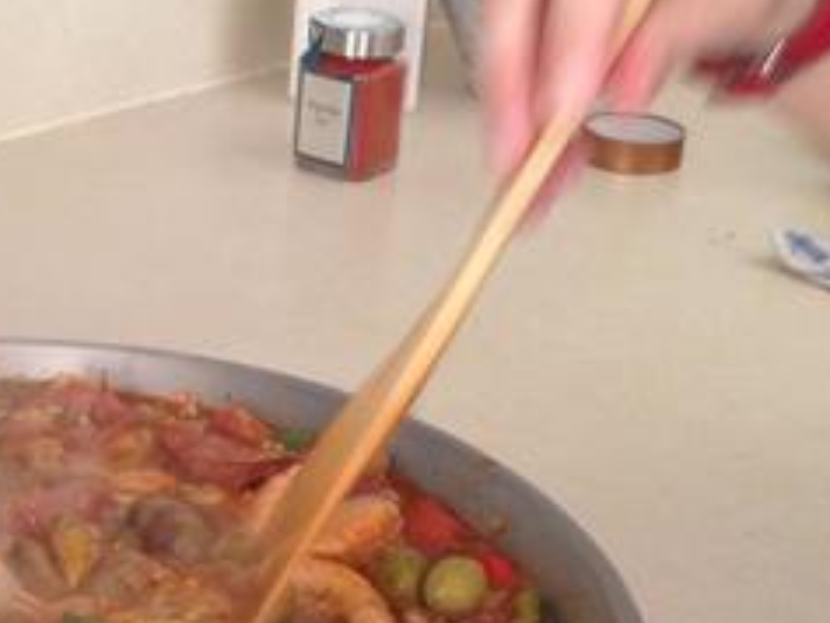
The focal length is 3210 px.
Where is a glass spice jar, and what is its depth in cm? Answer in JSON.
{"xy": [348, 92], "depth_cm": 145.4}
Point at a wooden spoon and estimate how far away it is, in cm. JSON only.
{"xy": [527, 180], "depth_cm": 95.8}
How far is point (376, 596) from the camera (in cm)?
106.4
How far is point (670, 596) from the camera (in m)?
1.12
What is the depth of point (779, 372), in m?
1.30
